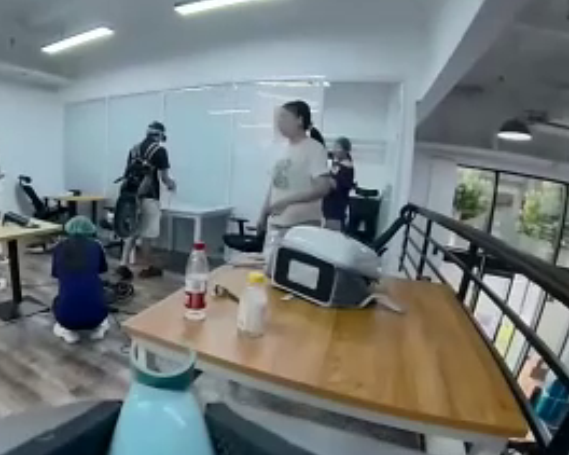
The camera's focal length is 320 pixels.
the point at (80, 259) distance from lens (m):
1.8
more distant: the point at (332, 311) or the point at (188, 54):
point at (188, 54)
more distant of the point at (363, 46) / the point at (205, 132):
point at (205, 132)
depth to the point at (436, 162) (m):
6.4
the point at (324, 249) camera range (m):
1.1
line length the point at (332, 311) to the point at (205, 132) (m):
3.7
